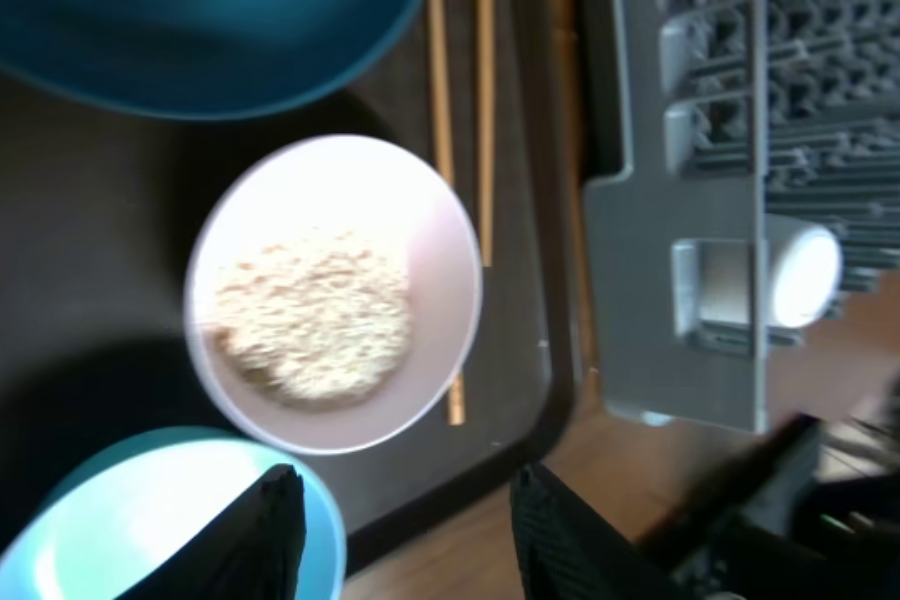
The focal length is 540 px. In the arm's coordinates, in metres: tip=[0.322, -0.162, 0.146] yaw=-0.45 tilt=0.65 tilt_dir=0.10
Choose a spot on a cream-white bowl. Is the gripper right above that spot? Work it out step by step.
Cream-white bowl: at (339, 180)
Spot straight below the gripper: (218, 351)
Error right in the picture ≈ 0.050 m
Error up in the picture ≈ 0.064 m
Picture right, in the arm's axes = (cos(yaw), sin(yaw)) = (cos(-0.45), sin(-0.45)) = (0.900, -0.435)
Picture up, in the arm's axes = (-sin(yaw), cos(yaw)) = (0.435, 0.900)
Move = error right × picture right + error up × picture up = 0.050 × (0.900, -0.435) + 0.064 × (0.435, 0.900) = (0.073, 0.036) m
Target = tip + move = (0.322, -0.162) + (0.073, 0.036) = (0.395, -0.126) m
Length of the move = √(0.073² + 0.036²) = 0.081 m
Lined up (within 0.02 m)? 0.081 ≥ 0.02, so no
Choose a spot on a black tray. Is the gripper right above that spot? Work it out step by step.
Black tray: at (42, 194)
Spot straight below the gripper: (218, 351)
Error right in the picture ≈ -0.052 m
Error up in the picture ≈ 0.057 m
Picture right, in the arm's axes = (cos(yaw), sin(yaw)) = (cos(-0.45), sin(-0.45)) = (0.900, -0.435)
Picture up, in the arm's axes = (-sin(yaw), cos(yaw)) = (0.435, 0.900)
Move = error right × picture right + error up × picture up = -0.052 × (0.900, -0.435) + 0.057 × (0.435, 0.900) = (-0.022, 0.074) m
Target = tip + move = (0.322, -0.162) + (-0.022, 0.074) = (0.300, -0.088) m
Length of the move = √((-0.022)² + 0.074²) = 0.077 m
Lined up (within 0.02 m)? 0.077 ≥ 0.02, so no
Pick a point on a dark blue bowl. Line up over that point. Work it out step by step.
Dark blue bowl: at (184, 59)
Spot straight below the gripper: (218, 351)
Error right in the picture ≈ -0.006 m
Error up in the picture ≈ 0.106 m
Picture right, in the arm's axes = (cos(yaw), sin(yaw)) = (cos(-0.45), sin(-0.45)) = (0.900, -0.435)
Picture up, in the arm's axes = (-sin(yaw), cos(yaw)) = (0.435, 0.900)
Move = error right × picture right + error up × picture up = -0.006 × (0.900, -0.435) + 0.106 × (0.435, 0.900) = (0.041, 0.098) m
Target = tip + move = (0.322, -0.162) + (0.041, 0.098) = (0.363, -0.064) m
Length of the move = √(0.041² + 0.098²) = 0.106 m
Lined up before the move (within 0.02 m)? 0.106 ≥ 0.02, so no
